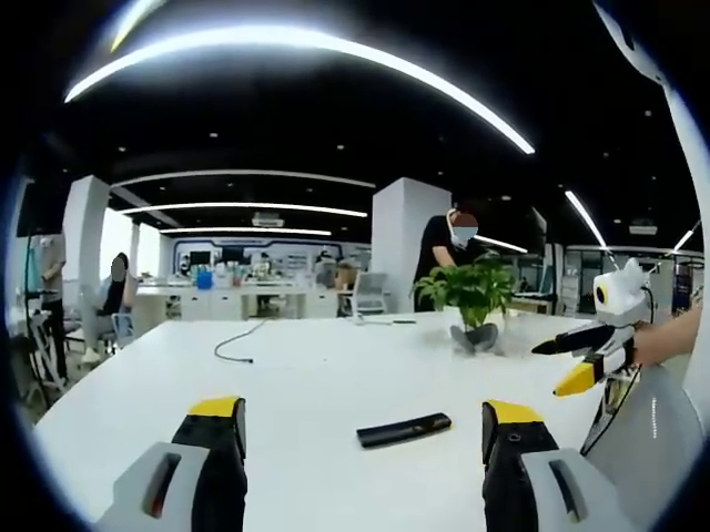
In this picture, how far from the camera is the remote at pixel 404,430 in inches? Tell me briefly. Around 11.7 inches.
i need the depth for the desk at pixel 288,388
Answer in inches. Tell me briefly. Depth: 17.3 inches.
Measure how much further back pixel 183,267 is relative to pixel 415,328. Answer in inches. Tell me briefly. About 107.7 inches.
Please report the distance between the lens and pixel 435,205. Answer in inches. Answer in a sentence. The camera is 133.3 inches from pixel 435,205.
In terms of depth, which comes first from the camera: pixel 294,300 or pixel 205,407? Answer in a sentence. I'd say pixel 205,407.
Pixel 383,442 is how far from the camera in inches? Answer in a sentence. It's 10.9 inches away.
